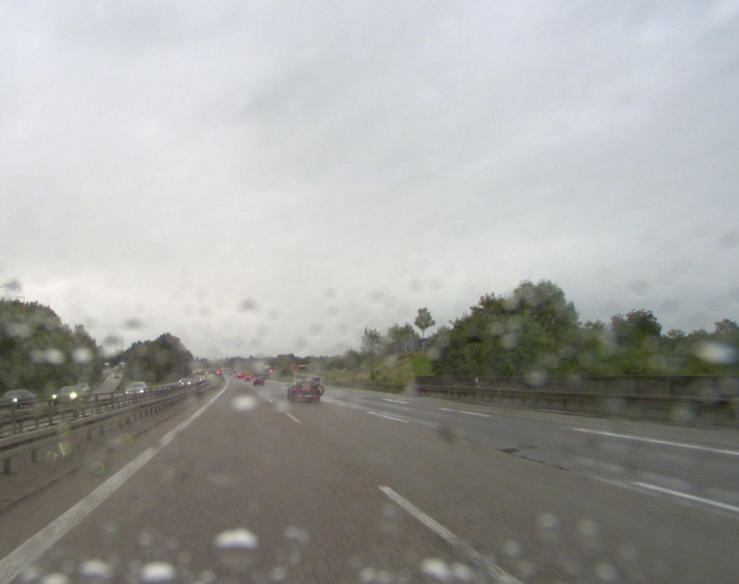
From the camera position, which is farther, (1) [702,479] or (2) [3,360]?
(2) [3,360]

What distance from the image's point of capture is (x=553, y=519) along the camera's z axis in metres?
6.83

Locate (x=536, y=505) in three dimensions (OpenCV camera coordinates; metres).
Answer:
(1.90, 2.52, 7.59)

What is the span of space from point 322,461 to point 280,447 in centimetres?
244

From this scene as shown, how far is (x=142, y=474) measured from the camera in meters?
9.00

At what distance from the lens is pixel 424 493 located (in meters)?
8.09

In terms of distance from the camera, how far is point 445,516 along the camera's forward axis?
22.1 ft

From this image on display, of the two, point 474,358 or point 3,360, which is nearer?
point 474,358

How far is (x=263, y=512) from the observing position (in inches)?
262

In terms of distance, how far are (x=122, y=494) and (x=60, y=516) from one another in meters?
1.40

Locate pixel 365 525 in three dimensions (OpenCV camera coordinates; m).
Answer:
(-0.06, 2.36, 6.15)

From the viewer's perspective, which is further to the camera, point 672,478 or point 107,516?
point 672,478

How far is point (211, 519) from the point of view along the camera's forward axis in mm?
6152

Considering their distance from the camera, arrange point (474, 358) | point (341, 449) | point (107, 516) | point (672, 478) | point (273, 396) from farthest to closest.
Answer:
point (474, 358) → point (273, 396) → point (341, 449) → point (672, 478) → point (107, 516)

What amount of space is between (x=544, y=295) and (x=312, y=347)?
28198 mm

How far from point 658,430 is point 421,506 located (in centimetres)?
1272

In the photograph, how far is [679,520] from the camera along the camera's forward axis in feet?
23.1

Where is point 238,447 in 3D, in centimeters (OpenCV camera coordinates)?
(-289, 336, 1285)

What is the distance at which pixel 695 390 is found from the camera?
76.8 feet

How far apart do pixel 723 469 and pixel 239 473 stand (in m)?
7.62

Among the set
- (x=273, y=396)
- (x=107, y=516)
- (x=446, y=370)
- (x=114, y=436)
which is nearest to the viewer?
(x=107, y=516)

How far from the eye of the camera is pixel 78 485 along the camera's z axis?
316 inches

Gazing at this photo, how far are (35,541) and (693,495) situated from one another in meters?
7.88
